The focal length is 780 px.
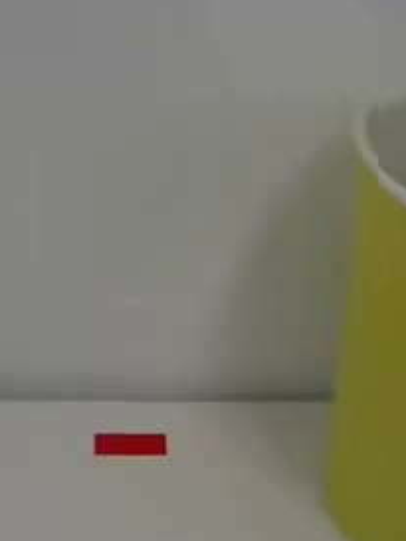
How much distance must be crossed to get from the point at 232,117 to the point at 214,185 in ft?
0.142

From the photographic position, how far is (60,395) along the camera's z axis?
1.760ft

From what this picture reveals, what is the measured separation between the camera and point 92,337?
1.685 ft

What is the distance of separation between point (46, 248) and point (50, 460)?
13.3 cm

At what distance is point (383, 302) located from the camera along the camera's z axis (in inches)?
13.88

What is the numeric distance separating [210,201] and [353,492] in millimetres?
187

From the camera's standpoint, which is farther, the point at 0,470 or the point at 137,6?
the point at 0,470

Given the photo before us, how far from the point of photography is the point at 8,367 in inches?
20.46

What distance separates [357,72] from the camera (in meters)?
0.431

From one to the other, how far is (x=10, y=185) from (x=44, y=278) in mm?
66

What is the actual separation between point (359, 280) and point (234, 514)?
0.175m

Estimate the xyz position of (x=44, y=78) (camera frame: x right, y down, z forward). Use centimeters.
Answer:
(-8.4, -10.2, 41.8)

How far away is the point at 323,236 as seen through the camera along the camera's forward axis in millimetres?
487

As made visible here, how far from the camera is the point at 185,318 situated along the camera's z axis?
51.2 cm

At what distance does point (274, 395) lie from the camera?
55.6 cm

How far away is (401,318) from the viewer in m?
0.343

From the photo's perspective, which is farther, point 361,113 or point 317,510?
point 317,510

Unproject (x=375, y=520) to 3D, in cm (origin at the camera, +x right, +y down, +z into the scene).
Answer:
(9.3, 13.5, 41.8)

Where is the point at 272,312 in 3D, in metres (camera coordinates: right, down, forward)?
(0.046, 0.028, 0.516)

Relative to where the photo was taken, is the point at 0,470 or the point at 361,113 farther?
the point at 0,470

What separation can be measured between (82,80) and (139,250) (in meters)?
0.112
